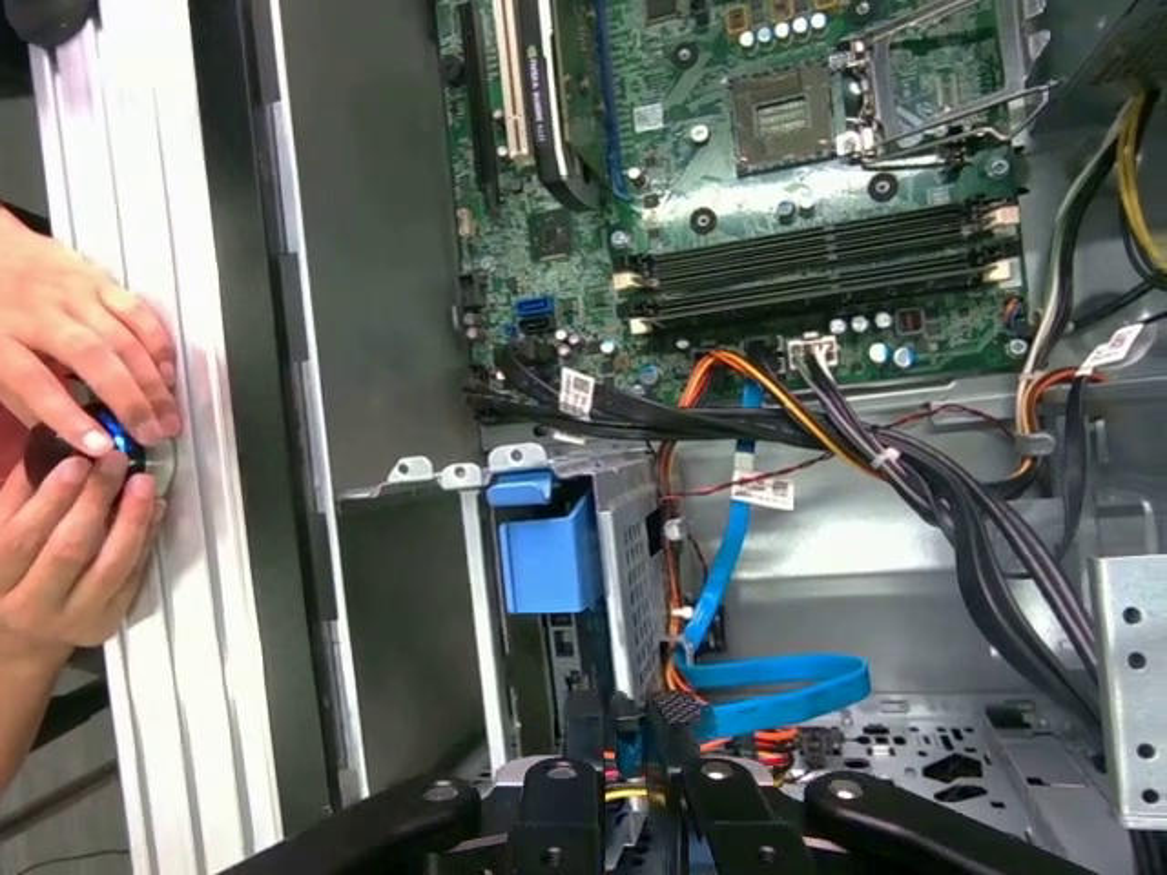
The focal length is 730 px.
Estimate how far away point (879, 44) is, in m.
0.29
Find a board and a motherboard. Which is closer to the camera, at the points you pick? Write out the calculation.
Board: at (540, 259), depth ≈ 34.6 cm
Motherboard: at (775, 177), depth ≈ 31.4 cm
Compare the depths: 31.4 < 34.6
Closer to the camera: motherboard
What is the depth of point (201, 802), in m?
0.45
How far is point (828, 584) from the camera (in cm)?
33.1
